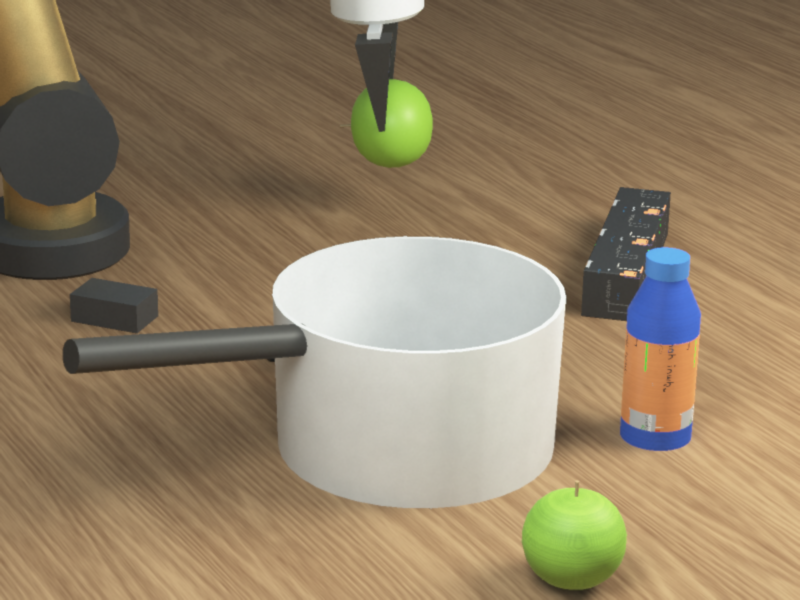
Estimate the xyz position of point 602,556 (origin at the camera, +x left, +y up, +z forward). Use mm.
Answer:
(-123, -156, 1296)

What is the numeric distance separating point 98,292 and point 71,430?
19.2 cm

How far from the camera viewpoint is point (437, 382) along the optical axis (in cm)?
137.8

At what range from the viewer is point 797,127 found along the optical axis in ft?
7.039

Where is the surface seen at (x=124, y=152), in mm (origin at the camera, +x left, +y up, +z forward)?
(264, 141, 2047)

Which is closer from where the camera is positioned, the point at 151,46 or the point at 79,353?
the point at 79,353

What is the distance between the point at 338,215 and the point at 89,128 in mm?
272

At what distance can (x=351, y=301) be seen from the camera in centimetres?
155.3

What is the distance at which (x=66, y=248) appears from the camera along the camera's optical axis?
68.80 inches

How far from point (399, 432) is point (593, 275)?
351 mm

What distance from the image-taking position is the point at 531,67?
2.316 metres

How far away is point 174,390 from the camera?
5.164 feet

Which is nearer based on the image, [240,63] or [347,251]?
[347,251]

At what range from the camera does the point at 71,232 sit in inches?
69.40

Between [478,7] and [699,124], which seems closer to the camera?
[699,124]

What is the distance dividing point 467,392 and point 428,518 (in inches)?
3.52

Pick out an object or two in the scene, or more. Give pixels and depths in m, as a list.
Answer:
- pot [391,397]: 1.384 m
- box [624,251]: 1.729 m

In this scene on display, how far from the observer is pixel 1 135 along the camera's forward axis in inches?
67.09
